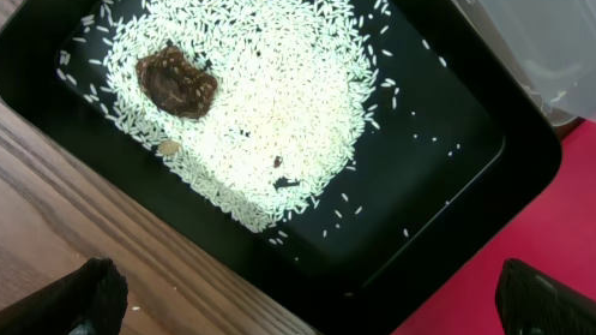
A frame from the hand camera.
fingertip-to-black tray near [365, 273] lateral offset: 4 centimetres right
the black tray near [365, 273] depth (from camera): 28 centimetres
